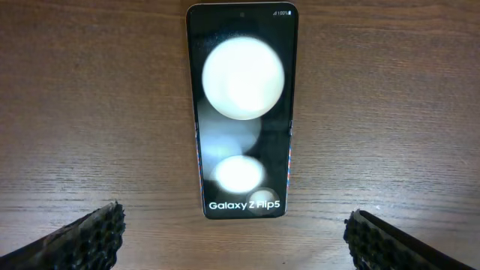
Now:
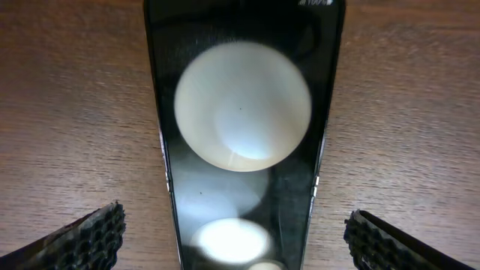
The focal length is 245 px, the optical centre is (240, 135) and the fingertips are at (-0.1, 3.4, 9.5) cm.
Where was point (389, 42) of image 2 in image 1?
[326, 35]
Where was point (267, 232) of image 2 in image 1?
[262, 165]
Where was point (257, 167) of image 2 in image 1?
[253, 116]
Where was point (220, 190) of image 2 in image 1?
[230, 134]
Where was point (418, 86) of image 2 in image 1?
[346, 61]
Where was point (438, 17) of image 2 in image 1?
[350, 21]
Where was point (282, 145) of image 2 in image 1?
[268, 100]
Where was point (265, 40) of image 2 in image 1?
[256, 36]
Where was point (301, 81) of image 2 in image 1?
[277, 60]
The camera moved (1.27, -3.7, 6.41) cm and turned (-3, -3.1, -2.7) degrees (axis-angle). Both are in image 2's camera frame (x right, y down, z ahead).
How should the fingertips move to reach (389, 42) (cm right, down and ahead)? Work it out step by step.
Match in image 1: (326, 35)
Lens distortion: small
Without the rotation = (326, 35) rotated by (3, 3.1, 2.7) degrees = (349, 22)
Parallax in x = 349 − 389 = -40 px
Pixels from centre = 349 − 240 = 109 px
Depth = (focal length × move right − pixels from centre × move ahead) / parallax = (245 × 1.27 − 109 × 6.41) / (-40) = (311.15 − 698.69) / (-40) = -387.54 / (-40) = 9.7 cm
Right of the camera = (x − centre x) × depth / focal length = (389 − 240) × 9.7 / 245 = 5.9 cm
Down from the camera = (y − centre y) × depth / focal length = (42 − 135) × 9.7 / 245 = -3.7 cm
From the fingertips = (right, down, depth) − fingertips = (5.9, -3.7, 9.7) − (-0.1, 3.4, 9.5) = (6.0, -7.1, 0.2) cm
If I closed now, would that point be between the fingertips? no
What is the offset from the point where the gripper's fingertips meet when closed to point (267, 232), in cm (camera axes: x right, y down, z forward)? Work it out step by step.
Match in image 1: (262, 165)
Lens distortion: small
Without the rotation = (262, 165) rotated by (3, 3.1, 2.7) degrees = (274, 154)
Parallax in y = 154 − 232 = -78 px
Pixels from centre = 154 − 135 = 19 px
Depth = (focal length × move down − pixels from centre × move ahead) / parallax = (245 × (-3.7) − 19 × 6.41) / (-78) = (-906.5 − 121.79) / (-78) = -1028.29 / (-78) = 13.2 cm
Right of the camera = (x − centre x) × depth / focal length = (267 − 240) × 13.2 / 245 = 1.5 cm
Down from the camera = (y − centre y) × depth / focal length = (232 − 135) × 13.2 / 245 = 5.2 cm
From the fingertips = (right, down, depth) − fingertips = (1.5, 5.2, 13.2) − (-0.1, 3.4, 9.5) = (1.6, 1.8, 3.7) cm
If I closed now, would that point be between the fingertips? no
